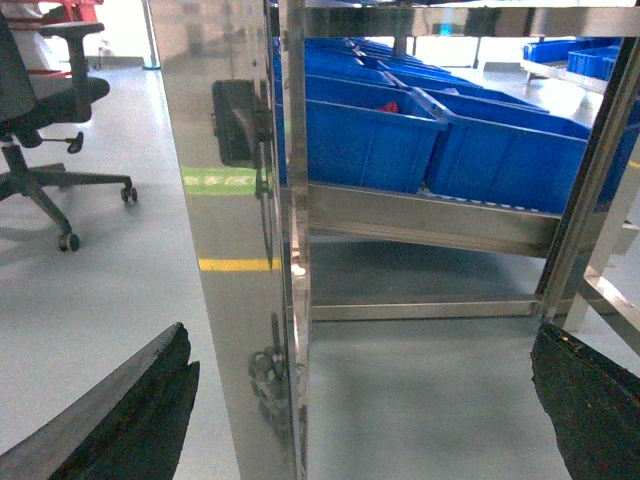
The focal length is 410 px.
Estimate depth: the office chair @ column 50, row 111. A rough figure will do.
1.15m
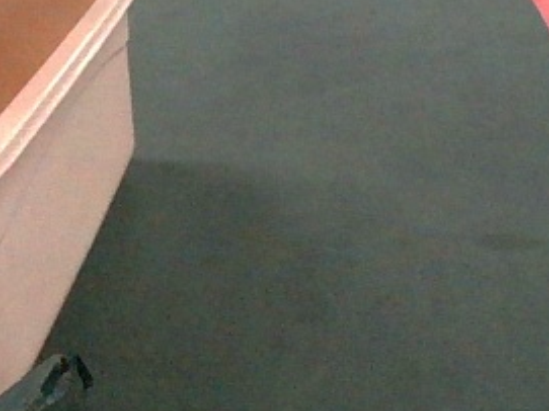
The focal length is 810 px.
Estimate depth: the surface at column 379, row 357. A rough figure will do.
0.42m
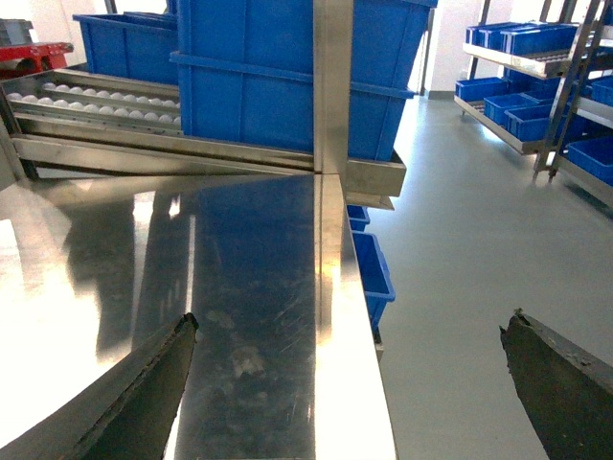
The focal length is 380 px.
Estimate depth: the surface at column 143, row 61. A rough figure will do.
1.16m
